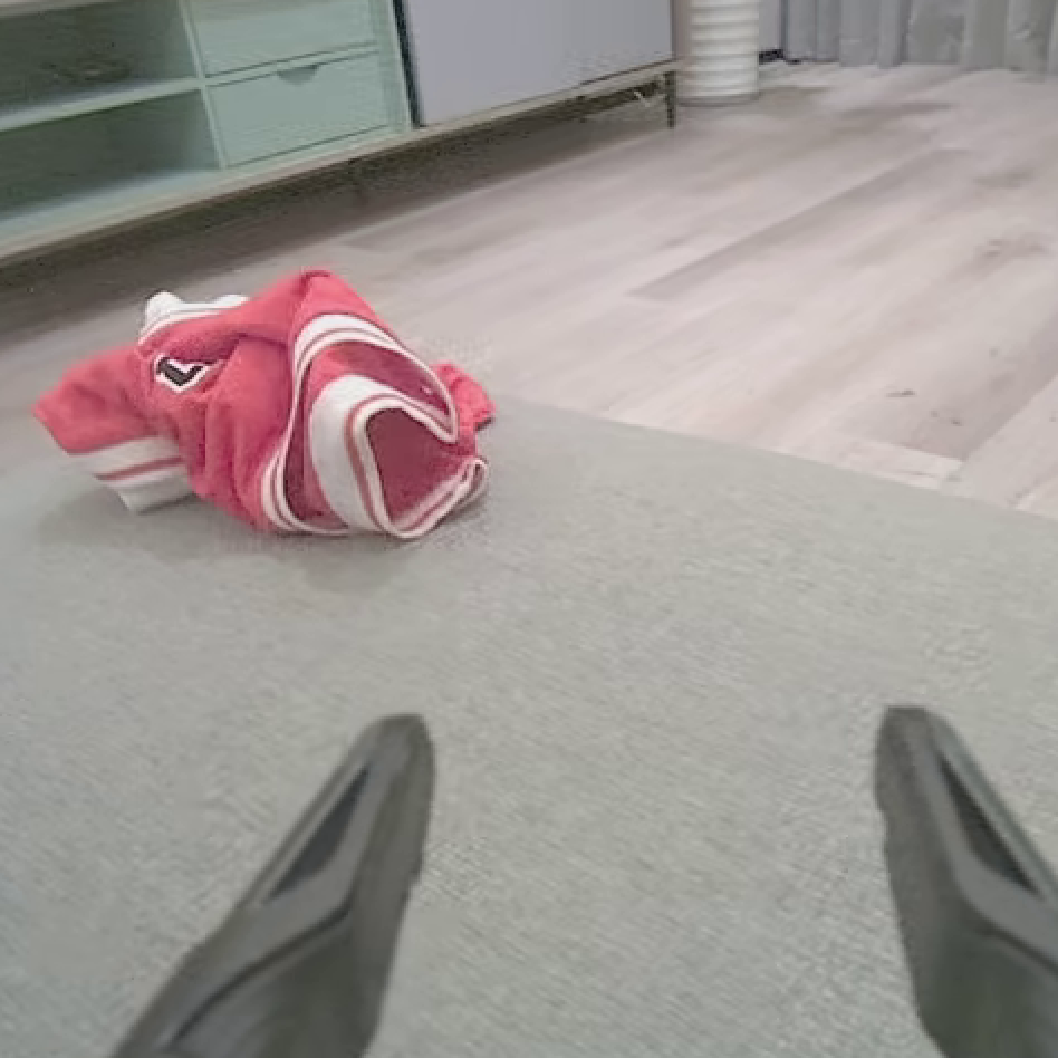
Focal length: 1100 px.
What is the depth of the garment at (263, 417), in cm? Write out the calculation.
Physical size ~ 9.2 cm
Edge pixels: (259, 531), (269, 286)
Apparent size = sqrt((269 - 259)**2 + (531 - 286)**2) = 245 px
Depth = focal length * physical size / apparent size = 1100 * 9.2 / 245 = 41.3 cm
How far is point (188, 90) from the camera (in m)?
1.906
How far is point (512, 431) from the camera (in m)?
0.504
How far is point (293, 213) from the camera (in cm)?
246.2
